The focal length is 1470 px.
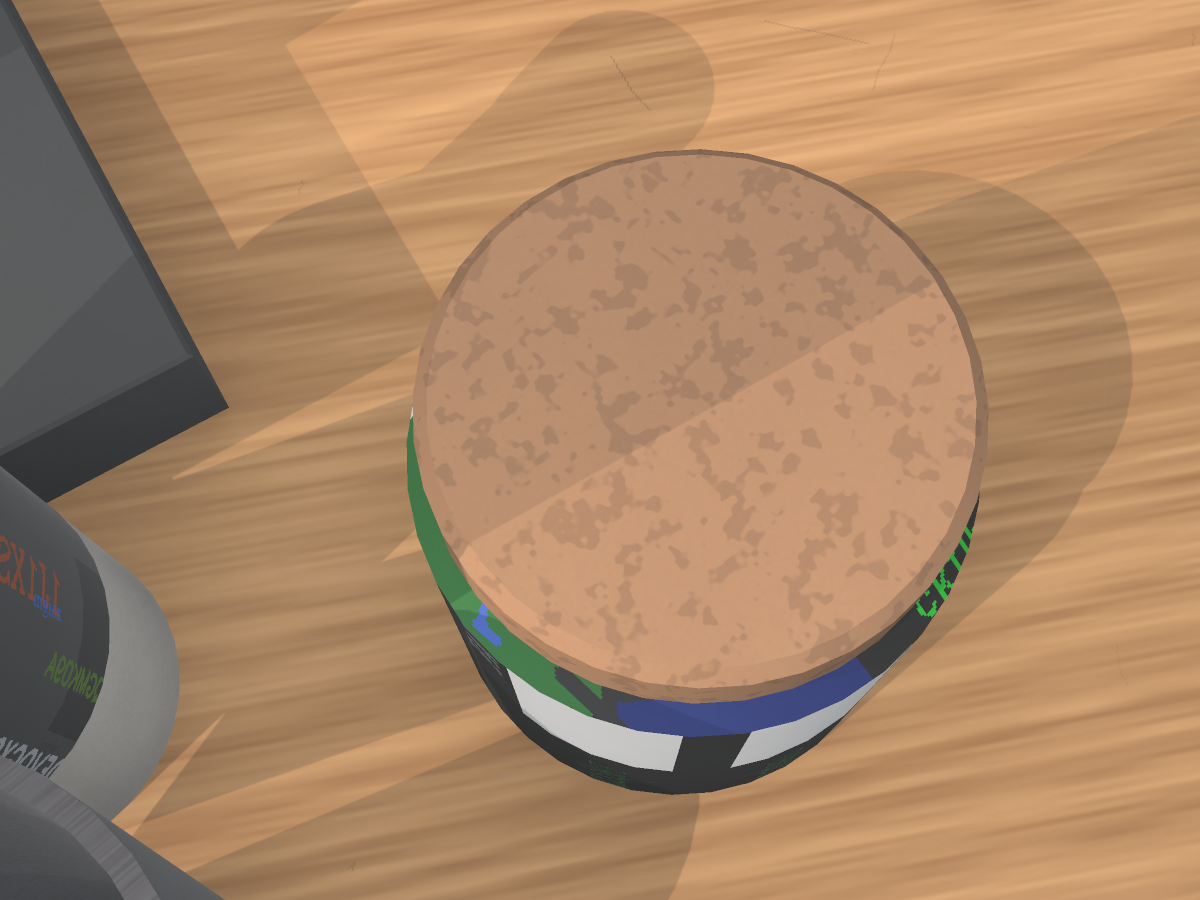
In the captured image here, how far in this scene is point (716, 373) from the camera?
7.35 inches

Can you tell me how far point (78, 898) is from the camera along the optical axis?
23.6 centimetres

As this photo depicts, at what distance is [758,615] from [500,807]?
10.4 centimetres

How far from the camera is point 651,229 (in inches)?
7.62

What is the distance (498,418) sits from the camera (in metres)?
0.185

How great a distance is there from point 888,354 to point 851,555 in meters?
0.027

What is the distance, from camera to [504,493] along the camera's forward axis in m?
0.182

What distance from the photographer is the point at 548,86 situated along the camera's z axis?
1.025 feet

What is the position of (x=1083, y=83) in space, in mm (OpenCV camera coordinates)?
(103, -78, 311)

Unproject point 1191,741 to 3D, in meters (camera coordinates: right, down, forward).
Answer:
(0.107, 0.053, 0.266)

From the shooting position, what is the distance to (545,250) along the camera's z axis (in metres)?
0.193

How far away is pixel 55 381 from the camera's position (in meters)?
0.261

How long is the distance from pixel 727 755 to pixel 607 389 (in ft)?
0.197

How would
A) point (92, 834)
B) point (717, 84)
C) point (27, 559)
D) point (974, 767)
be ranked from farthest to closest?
point (717, 84) > point (974, 767) > point (27, 559) > point (92, 834)

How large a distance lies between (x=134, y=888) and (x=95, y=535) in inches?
5.55

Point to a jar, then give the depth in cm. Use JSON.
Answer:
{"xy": [693, 462], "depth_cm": 18.3}

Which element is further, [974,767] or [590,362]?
[974,767]

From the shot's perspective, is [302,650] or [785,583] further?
[302,650]
